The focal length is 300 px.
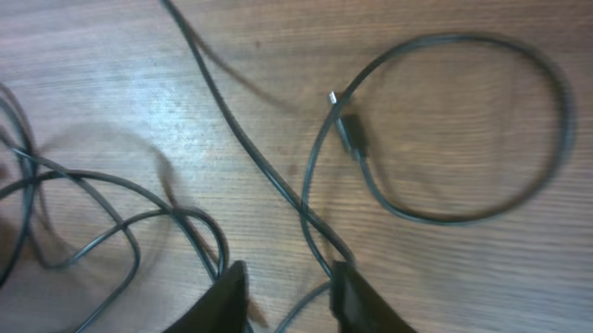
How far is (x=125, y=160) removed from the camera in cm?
18.6

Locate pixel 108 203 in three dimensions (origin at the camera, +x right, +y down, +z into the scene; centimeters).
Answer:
(-11.9, 2.5, 19.3)

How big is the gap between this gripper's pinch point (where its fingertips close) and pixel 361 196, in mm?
72

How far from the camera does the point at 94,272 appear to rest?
7.92 inches

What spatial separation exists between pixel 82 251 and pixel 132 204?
0.056 meters

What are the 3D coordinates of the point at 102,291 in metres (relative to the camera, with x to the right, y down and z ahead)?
(-0.129, 0.086, 0.201)

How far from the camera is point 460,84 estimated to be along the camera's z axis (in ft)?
0.454

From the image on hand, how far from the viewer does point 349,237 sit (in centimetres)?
15.8

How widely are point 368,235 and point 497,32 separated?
11.1 cm

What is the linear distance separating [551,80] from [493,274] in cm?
9.2

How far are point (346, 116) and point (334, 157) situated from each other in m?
0.022

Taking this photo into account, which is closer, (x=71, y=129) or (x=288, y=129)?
(x=288, y=129)

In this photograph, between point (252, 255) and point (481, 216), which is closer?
point (481, 216)

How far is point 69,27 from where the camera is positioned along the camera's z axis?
7.36 inches

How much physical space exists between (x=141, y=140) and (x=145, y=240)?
0.063m

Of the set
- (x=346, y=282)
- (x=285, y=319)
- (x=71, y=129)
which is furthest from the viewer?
(x=71, y=129)

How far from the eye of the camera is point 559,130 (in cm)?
13.1

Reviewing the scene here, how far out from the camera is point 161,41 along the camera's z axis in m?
0.172

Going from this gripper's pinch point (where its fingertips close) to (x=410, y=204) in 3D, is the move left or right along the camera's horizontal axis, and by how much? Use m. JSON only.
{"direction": "right", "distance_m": 0.058}

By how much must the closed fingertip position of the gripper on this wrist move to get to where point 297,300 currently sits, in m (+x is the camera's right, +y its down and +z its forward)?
(0.003, 0.041, 0.073)

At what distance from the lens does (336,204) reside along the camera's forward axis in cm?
15.8

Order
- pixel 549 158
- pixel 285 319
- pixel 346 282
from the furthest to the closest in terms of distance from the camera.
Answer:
pixel 285 319 > pixel 549 158 > pixel 346 282

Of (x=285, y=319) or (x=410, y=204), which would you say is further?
(x=285, y=319)

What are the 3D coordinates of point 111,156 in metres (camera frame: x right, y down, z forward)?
(-0.115, -0.006, 0.189)

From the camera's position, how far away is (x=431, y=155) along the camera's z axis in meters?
0.144

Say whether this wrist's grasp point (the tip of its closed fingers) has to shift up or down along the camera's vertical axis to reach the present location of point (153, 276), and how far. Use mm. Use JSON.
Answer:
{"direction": "down", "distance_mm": 36}

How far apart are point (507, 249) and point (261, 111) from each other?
13.8cm
